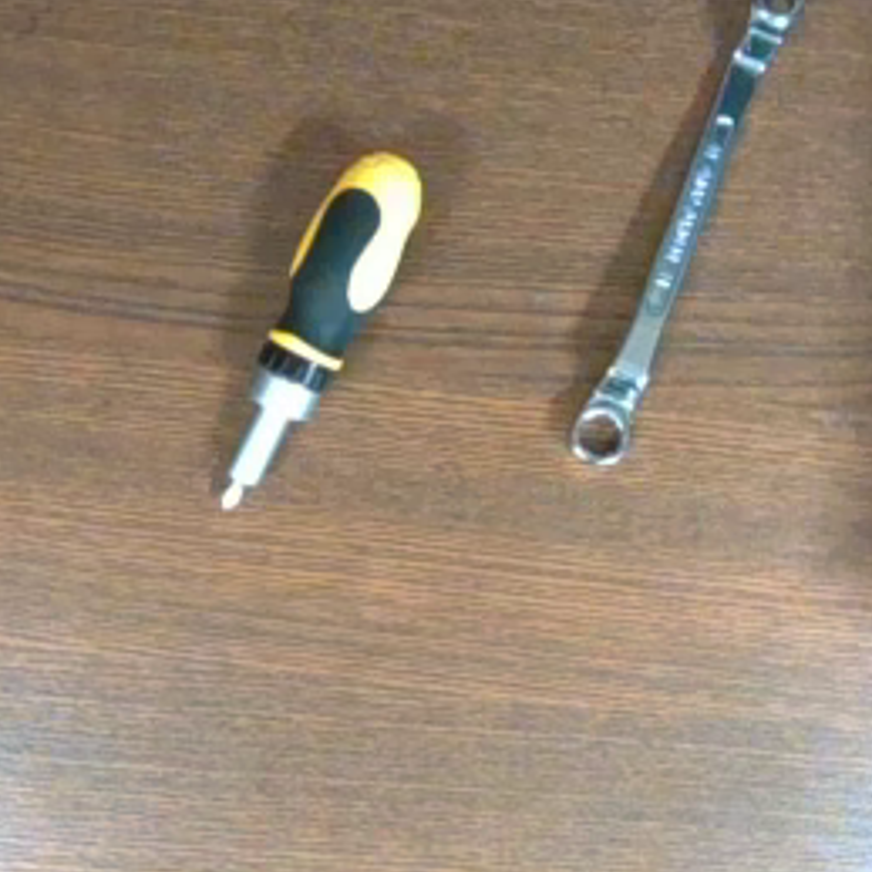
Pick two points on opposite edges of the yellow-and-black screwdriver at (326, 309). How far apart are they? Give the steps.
Actual size ≈ 10.8 cm
Edges: (255, 481), (390, 154)
Size in pixels = √((390 − 255)² + (481 − 154)²) = 354 px
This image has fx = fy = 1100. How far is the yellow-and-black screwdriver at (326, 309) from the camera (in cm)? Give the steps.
Depth = focal length × actual size / size in pixels = 1100 × 10.8 / 354 = 33.6 cm
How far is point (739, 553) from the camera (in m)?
0.346
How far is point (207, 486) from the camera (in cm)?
35.2
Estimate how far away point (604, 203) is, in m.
0.355
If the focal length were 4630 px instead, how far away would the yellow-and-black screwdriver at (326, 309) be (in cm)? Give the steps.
Depth = focal length × actual size / size in pixels = 4630 × 10.8 / 354 = 141.3 cm
